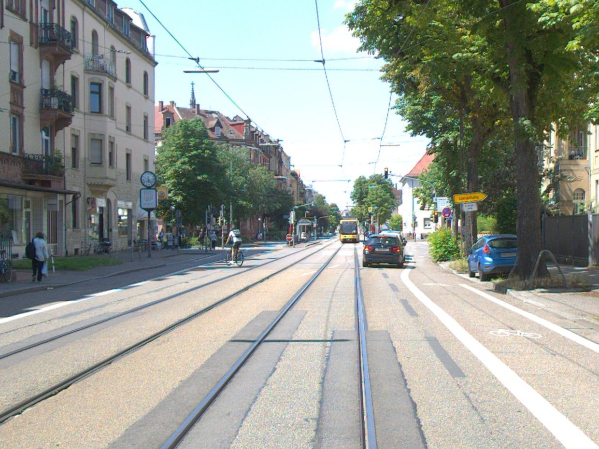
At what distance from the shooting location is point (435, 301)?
56.5 feet

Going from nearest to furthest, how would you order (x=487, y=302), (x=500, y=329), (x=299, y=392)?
(x=299, y=392) → (x=500, y=329) → (x=487, y=302)

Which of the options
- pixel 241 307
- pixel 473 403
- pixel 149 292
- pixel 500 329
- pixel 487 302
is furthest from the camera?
pixel 149 292

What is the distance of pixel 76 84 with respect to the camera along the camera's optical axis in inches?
1965

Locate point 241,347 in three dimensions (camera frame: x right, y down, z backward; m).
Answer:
(-0.75, 1.54, -10.30)

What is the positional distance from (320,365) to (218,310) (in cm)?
688

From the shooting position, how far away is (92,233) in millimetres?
51841

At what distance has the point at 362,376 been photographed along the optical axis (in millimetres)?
8259

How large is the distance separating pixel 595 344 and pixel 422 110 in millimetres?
30554

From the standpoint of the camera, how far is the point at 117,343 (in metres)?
11.1

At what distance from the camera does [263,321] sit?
1355cm

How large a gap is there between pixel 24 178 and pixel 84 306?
26.3 m

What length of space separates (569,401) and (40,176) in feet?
133

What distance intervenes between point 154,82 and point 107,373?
62.1m

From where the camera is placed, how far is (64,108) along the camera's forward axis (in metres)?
45.0

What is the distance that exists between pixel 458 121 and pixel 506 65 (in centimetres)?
1835

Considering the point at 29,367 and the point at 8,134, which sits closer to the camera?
the point at 29,367

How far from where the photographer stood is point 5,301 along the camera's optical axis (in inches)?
766

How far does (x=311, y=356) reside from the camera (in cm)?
951

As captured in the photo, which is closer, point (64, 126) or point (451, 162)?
point (451, 162)

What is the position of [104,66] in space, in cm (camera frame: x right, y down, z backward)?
(-1248, -968, -5168)

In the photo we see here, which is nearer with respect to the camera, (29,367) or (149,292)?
(29,367)

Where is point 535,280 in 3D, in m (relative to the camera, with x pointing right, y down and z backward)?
(6.34, 1.43, -20.48)
